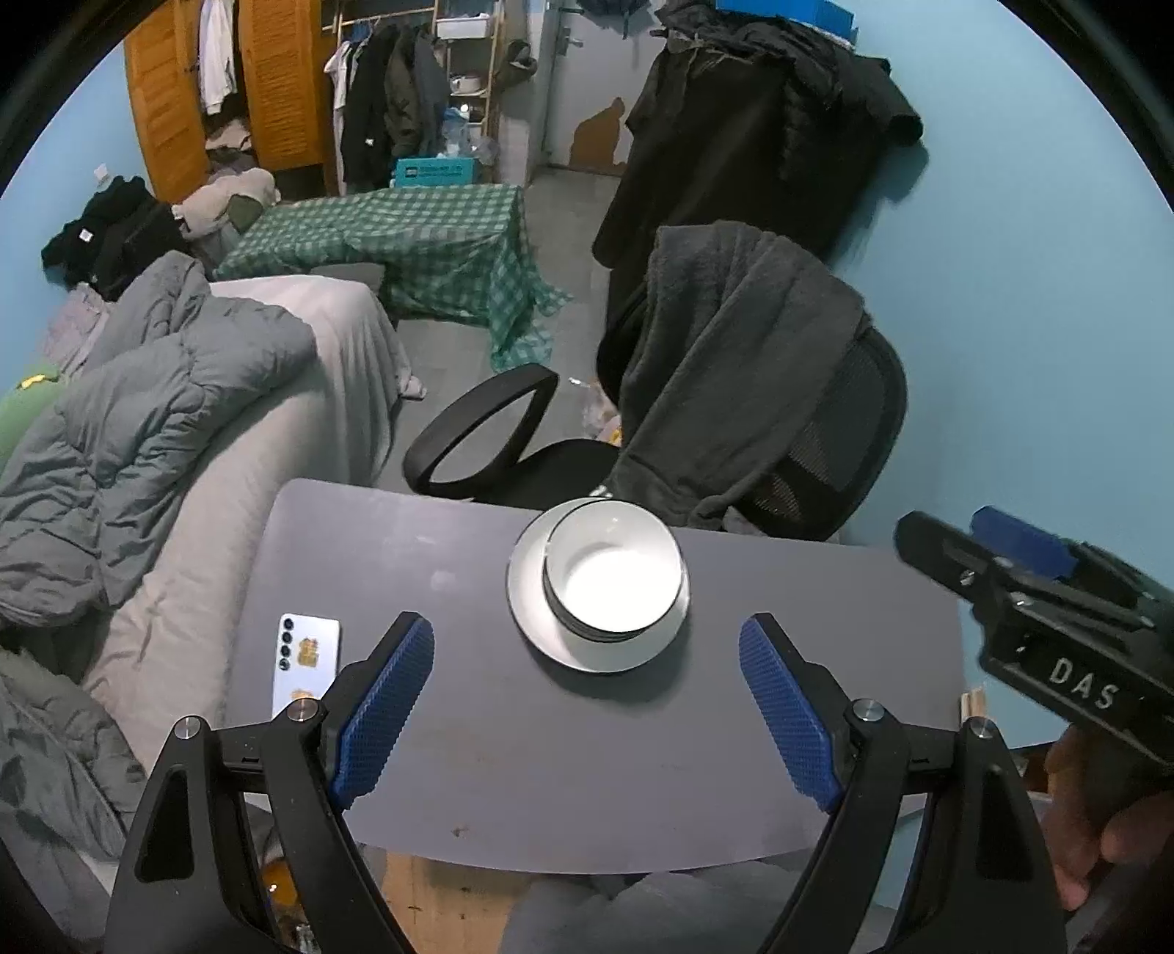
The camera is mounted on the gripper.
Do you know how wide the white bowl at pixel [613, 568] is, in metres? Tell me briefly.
Edge to edge, the white bowl at pixel [613, 568] spans 0.109 metres.

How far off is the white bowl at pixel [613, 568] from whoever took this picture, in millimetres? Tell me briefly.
Measured from the camera, the white bowl at pixel [613, 568] is 348 millimetres away.

